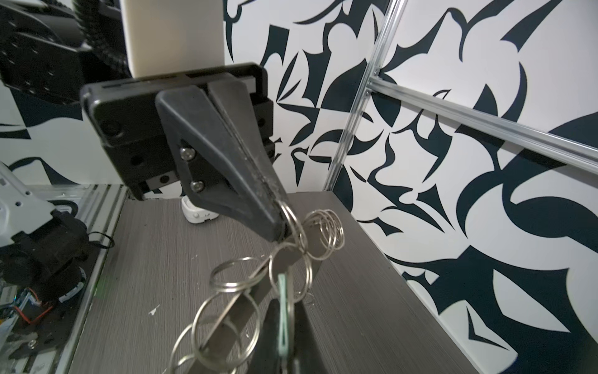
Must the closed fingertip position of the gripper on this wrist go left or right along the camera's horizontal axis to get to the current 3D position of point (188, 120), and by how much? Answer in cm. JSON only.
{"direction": "left", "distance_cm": 4.2}

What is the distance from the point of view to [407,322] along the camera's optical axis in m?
0.486

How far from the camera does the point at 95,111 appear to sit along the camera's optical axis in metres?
0.087

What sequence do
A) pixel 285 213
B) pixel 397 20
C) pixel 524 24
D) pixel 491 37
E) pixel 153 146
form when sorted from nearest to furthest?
pixel 285 213 < pixel 153 146 < pixel 524 24 < pixel 491 37 < pixel 397 20

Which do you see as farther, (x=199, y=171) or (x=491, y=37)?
(x=491, y=37)

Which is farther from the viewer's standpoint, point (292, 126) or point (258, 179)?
point (292, 126)

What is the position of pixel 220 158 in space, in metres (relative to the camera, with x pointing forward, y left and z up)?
(0.090, 0.028, 0.012)

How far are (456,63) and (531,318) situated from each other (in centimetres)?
51.8

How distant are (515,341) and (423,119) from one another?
491 mm

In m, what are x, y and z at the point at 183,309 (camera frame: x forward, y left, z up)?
(0.402, 0.195, -0.217)

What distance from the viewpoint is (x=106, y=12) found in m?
0.118

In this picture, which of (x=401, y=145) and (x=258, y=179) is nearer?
(x=258, y=179)

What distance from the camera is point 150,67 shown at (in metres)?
0.108

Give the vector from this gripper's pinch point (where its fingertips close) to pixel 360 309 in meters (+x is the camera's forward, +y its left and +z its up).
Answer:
(0.388, -0.174, -0.211)

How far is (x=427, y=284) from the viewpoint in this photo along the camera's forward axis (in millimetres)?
563

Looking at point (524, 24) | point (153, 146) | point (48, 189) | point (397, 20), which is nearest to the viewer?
point (153, 146)

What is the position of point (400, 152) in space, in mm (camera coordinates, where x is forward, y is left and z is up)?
(632, -349, 103)

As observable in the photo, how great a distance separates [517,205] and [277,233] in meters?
0.563

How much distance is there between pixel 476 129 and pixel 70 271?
2.736 feet

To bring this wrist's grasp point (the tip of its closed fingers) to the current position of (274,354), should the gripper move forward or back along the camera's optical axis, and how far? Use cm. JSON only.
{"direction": "back", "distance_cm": 3.0}

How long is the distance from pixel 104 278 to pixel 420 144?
2.624 ft

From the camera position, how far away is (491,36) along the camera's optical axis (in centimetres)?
43.4

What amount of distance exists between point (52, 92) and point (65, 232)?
0.255 m

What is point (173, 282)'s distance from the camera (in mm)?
436

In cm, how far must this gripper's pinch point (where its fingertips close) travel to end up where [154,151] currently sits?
10.3

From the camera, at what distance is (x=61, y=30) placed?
15.5 centimetres

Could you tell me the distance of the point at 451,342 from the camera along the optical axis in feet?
1.547
